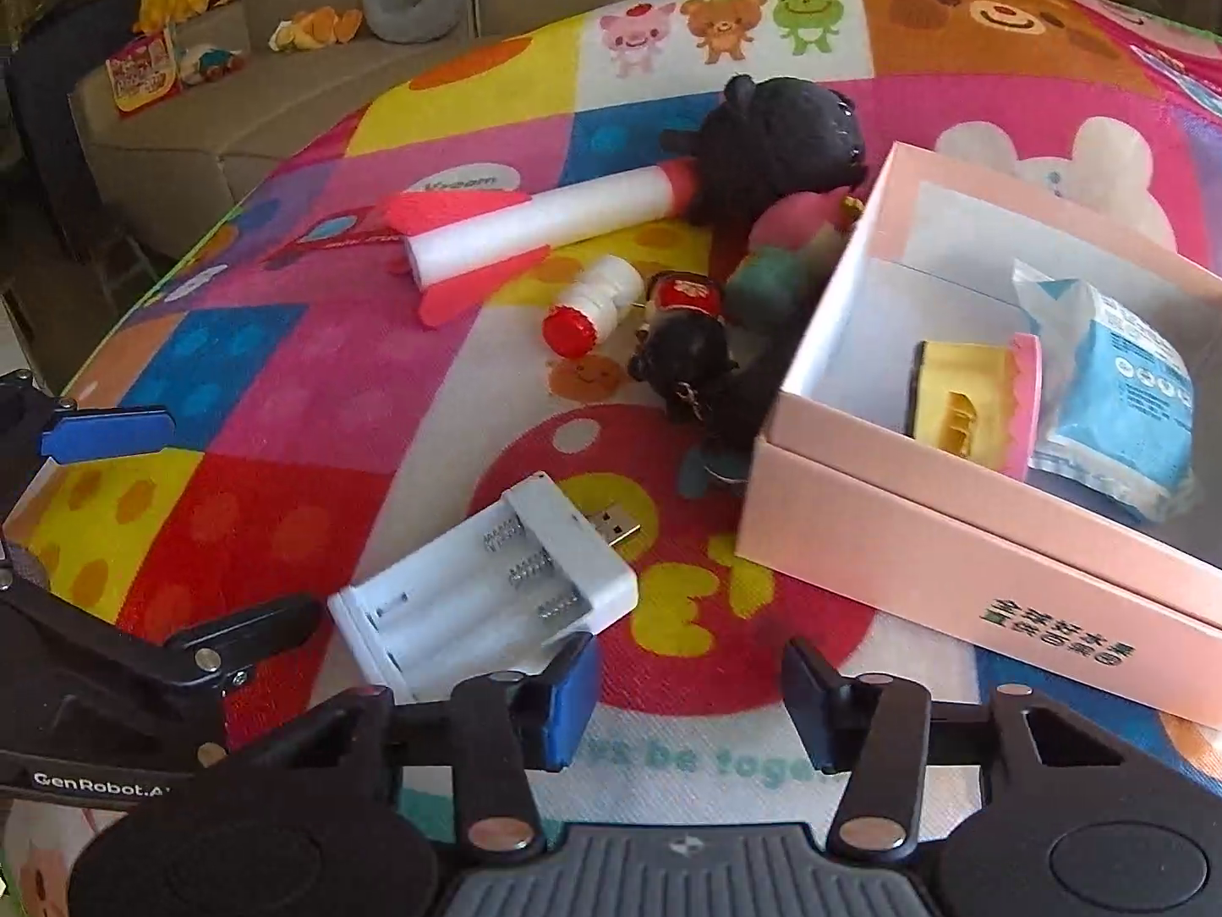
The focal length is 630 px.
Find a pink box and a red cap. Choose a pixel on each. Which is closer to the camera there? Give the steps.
Pink box: at (1214, 614), depth ~ 12.0 cm
Red cap: at (566, 327), depth ~ 22.7 cm
Depths: 12.0 < 22.7
Answer: pink box
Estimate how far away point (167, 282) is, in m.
0.31
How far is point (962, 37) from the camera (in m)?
0.28
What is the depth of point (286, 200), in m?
0.37
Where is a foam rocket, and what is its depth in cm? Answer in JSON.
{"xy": [467, 239], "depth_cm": 25.0}
